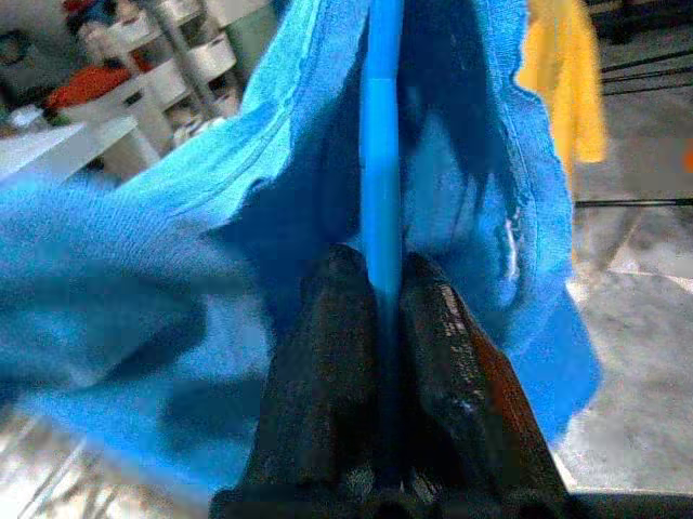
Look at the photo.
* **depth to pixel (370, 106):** 91 millimeters
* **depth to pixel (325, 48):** 97 millimeters
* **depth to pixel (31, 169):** 674 millimeters
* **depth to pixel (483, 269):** 125 millimeters
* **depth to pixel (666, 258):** 955 millimeters
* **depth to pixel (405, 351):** 69 millimeters
